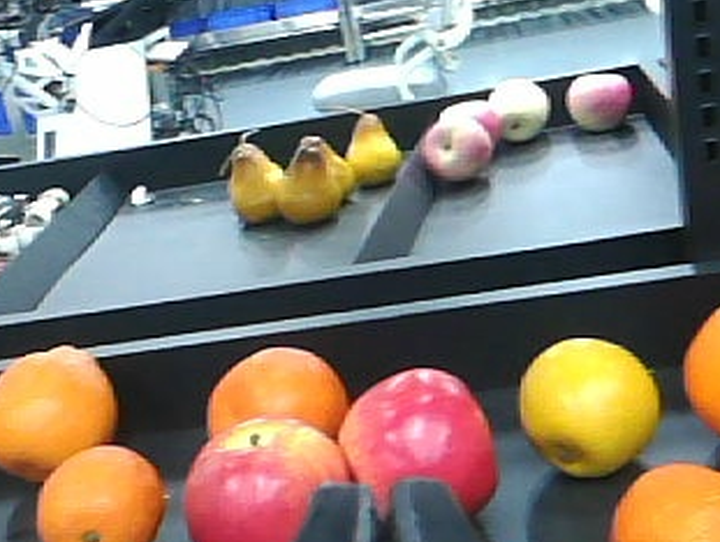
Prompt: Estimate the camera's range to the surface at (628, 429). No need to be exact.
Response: 68 cm, roughly.

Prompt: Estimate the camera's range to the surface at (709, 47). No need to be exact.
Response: 79 cm, roughly.

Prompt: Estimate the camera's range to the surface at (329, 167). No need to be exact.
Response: 137 cm, roughly.

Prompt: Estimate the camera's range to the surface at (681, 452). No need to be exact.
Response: 72 cm, roughly.

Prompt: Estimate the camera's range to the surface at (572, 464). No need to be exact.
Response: 69 cm, roughly.

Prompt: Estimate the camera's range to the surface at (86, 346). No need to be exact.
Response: 99 cm, roughly.

